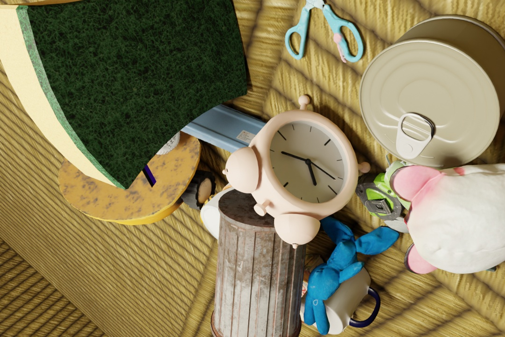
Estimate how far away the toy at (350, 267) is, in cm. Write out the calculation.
Opposite edges: (392, 229), (318, 332)
Actual span ≈ 17.7 cm
Apparent span = √((392 - 318)² + (332 - 229)²) = 127 px
Focal length ≈ 430 px
Distance = focal length × actual span / apparent span = 430 × 17.7 / 127 = 59.9 cm
